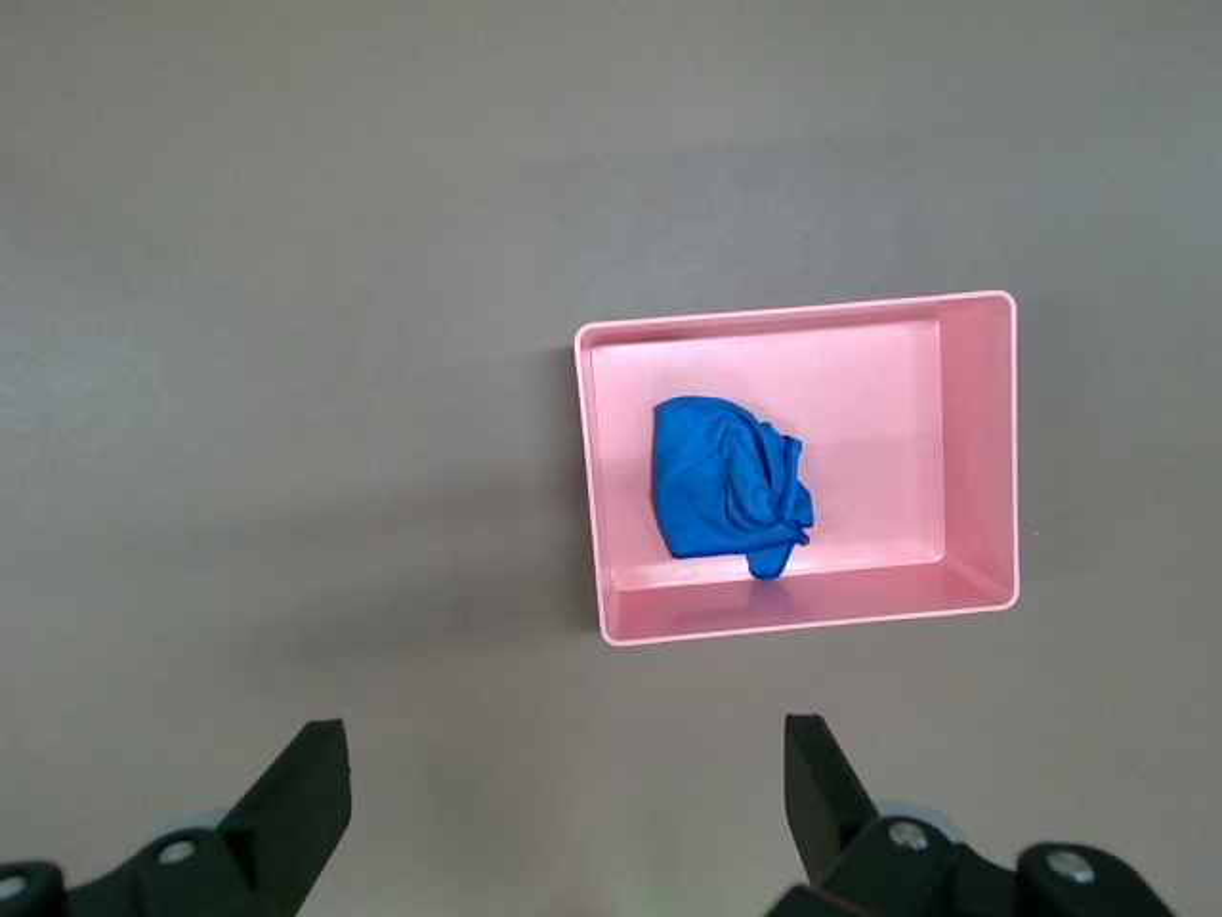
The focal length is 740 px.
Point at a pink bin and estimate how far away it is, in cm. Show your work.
Pixel: (898, 396)
Edges: (589, 485), (1014, 451)
Apparent size = sqrt((1014 - 589)^2 + (485 - 451)^2) = 426 px
True size: about 33.1 cm
Depth = focal length * true size / apparent size = 740 * 33.1 / 426 = 57.5 cm
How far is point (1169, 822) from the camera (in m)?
0.690
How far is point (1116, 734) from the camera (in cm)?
67.6
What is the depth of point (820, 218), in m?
0.605
